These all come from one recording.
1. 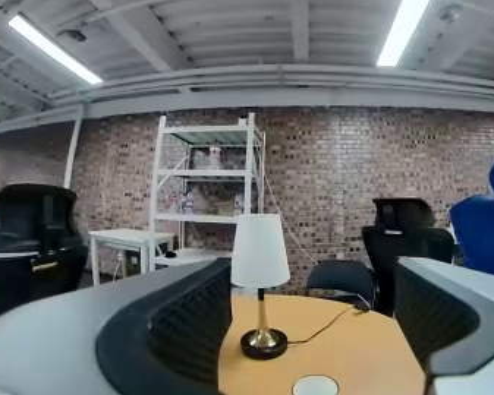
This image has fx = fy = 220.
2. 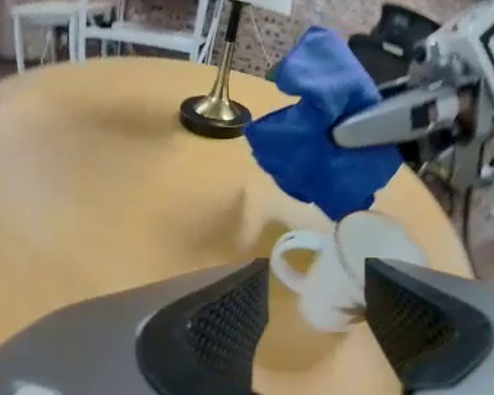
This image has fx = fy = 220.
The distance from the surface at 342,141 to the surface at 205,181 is 0.19 m.
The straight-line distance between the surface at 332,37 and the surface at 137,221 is 0.25 m.
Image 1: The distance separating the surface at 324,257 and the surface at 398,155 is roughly 1.46 m.
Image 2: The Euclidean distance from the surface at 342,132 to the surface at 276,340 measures 0.17 m.
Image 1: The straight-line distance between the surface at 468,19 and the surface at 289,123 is 2.20 m.
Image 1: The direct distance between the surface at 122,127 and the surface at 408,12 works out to 3.62 m.
